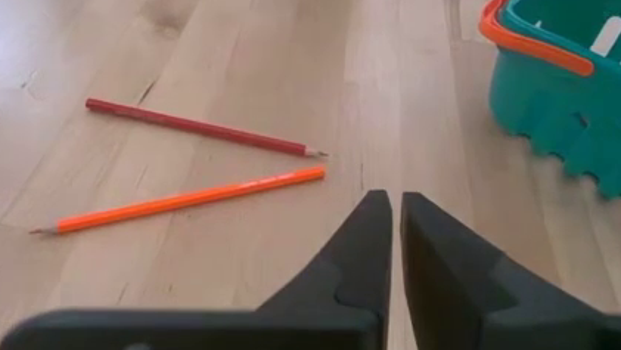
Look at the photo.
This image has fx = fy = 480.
the point at (x=577, y=3) depth estimate ... 36.5 cm
proximity winner the point at (x=201, y=276) vs the point at (x=351, y=65) ... the point at (x=201, y=276)
more distant: the point at (x=438, y=315) or the point at (x=584, y=40) ... the point at (x=584, y=40)
depth of the point at (x=164, y=30) ... 41.8 cm
